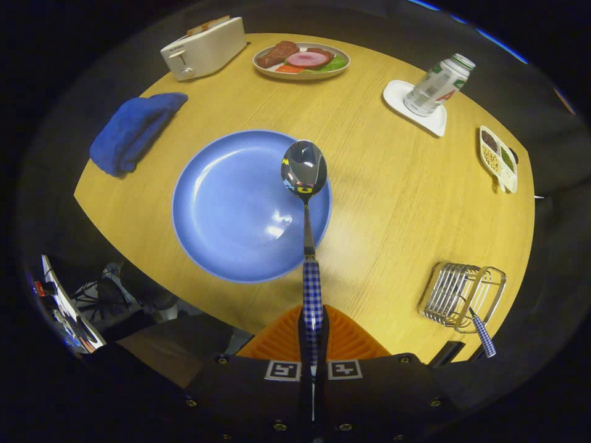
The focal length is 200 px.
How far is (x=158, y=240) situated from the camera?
26.2 cm

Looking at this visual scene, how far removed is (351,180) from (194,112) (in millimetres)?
328

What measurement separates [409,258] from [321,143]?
232mm

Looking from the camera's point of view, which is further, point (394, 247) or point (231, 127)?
point (231, 127)

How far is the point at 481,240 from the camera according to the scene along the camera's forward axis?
24.9 cm

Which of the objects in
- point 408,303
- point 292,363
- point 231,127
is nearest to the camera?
point 292,363

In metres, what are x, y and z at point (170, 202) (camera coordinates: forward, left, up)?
(0.269, 0.194, 0.035)

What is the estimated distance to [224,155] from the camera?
0.258 m

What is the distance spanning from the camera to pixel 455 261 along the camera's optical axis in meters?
0.247

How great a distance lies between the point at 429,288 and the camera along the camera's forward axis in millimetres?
235

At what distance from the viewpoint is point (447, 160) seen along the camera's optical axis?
274 mm

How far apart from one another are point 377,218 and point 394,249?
0.186 feet

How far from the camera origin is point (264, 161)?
26.5 centimetres

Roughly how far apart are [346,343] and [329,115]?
342 mm

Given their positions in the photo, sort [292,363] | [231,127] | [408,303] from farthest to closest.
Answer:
[231,127] > [408,303] > [292,363]

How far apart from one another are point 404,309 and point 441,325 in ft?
0.327

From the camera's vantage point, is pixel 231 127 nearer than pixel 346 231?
No

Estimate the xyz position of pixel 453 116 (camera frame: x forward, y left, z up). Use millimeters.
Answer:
(292, -350, 288)

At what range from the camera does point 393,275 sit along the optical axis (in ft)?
0.815

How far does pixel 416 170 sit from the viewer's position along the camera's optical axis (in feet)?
0.890

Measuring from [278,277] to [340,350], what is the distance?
0.153m

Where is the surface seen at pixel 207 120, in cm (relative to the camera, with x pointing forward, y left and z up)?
(29.1, 15.9, 20.3)

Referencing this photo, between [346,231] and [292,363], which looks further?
[346,231]
